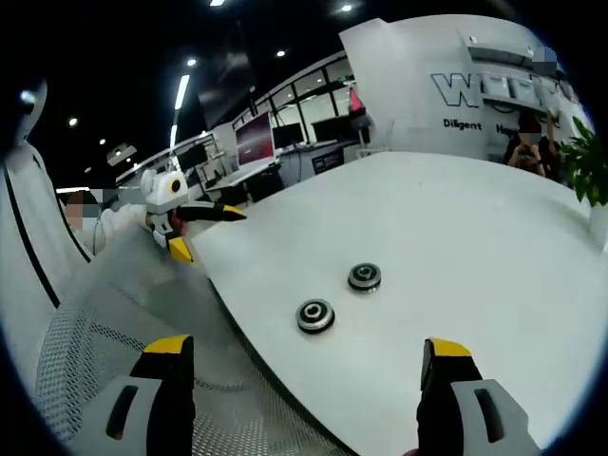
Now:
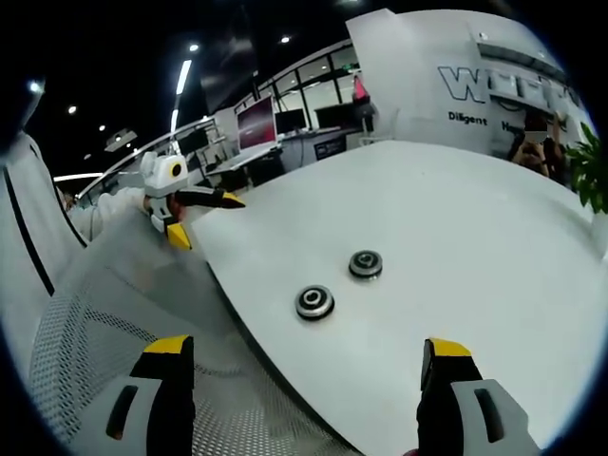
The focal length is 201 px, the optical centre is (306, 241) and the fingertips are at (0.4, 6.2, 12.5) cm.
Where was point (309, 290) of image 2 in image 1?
[309, 304]
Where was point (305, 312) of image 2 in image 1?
[306, 325]
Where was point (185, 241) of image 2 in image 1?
[187, 255]
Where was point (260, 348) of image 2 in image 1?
[263, 361]
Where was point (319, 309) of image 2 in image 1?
[320, 322]
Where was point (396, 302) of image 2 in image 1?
[395, 313]
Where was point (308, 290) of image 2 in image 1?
[308, 304]
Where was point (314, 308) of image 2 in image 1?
[315, 321]
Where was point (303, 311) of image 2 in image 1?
[304, 324]
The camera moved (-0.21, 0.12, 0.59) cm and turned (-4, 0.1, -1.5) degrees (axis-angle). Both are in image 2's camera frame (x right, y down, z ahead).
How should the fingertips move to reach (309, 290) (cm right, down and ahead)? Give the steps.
Match in image 1: (309, 304)
Lens distortion: small
Without the rotation = (309, 304) rotated by (4, -0.1, 1.5) degrees = (307, 289)
Parallax in x = 307 - 309 = -2 px, too small to triangulate
Depth: about 22.3 cm
Right of the camera = (x - centre x) * depth / focal length = (309 - 306) * 22.3 / 201 = 0.3 cm
Down from the camera = (y - centre y) * depth / focal length = (290 - 241) * 22.3 / 201 = 5.4 cm
Offset = (right, down, depth) - fingertips = (0.3, 5.4, 22.3) - (0.4, 6.2, 12.5) = (-0.1, -0.8, 9.8) cm
Would the fingertips close on that exact spot? no
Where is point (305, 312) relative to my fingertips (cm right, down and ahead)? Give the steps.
Match in image 1: (306, 325)
Lens distortion: small
Without the rotation = (306, 325) rotated by (4, -0.1, 1.5) degrees = (304, 309)
Parallax in y = 309 - 312 = -3 px, too small to triangulate
Depth: about 20.2 cm
Right of the camera: about -0.1 cm
Down from the camera: about 7.4 cm
Offset = (right, down, depth) - fingertips = (-0.1, 7.4, 20.2) - (0.4, 6.2, 12.5) = (-0.5, 1.2, 7.7) cm
Would the fingertips close on that exact spot? no
